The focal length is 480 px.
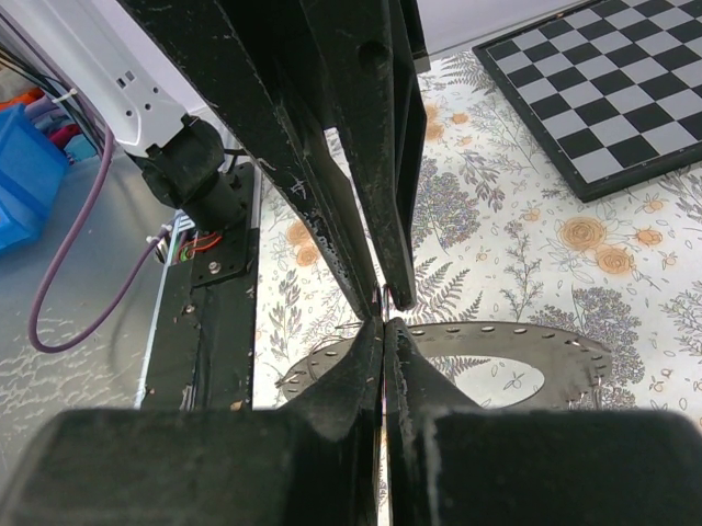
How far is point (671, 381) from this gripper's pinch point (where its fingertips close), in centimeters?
29.2

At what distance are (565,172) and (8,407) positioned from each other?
653 millimetres

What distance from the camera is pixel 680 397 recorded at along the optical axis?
0.317 m

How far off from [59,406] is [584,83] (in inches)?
26.54

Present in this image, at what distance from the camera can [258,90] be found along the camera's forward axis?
125 millimetres

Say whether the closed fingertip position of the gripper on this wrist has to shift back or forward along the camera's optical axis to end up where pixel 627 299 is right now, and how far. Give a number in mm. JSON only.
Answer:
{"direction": "forward", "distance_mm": 224}

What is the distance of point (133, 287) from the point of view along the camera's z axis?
60.6 cm

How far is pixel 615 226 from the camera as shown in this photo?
41.7 centimetres

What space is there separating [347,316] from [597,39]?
44.8 cm

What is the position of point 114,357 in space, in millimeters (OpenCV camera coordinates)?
(-260, 105, 543)

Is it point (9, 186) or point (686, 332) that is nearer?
point (686, 332)

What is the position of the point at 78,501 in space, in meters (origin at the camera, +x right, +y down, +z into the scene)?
(-0.018, 0.015, 0.032)

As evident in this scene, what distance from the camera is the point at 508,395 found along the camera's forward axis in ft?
1.191

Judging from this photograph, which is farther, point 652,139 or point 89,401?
point 89,401

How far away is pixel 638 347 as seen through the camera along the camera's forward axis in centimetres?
34.7

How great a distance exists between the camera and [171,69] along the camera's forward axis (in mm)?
807

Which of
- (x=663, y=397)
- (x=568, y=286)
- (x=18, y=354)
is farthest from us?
(x=18, y=354)

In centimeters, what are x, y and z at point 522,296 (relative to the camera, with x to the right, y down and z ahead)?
(15.2, 3.0, 40.9)

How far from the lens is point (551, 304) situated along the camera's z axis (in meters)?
0.395

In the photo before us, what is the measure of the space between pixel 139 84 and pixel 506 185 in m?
0.372

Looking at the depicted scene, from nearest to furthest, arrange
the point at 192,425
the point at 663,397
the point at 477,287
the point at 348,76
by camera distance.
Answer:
the point at 192,425 → the point at 348,76 → the point at 663,397 → the point at 477,287

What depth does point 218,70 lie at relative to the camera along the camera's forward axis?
0.399 ft

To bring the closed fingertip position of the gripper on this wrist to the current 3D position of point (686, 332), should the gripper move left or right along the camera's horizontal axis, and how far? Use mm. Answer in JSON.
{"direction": "right", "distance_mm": 245}

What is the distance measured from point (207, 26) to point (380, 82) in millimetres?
43

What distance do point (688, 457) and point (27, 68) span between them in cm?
93.0

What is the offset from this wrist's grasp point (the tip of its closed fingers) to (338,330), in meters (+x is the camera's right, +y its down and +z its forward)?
(-0.022, 0.045, 0.310)
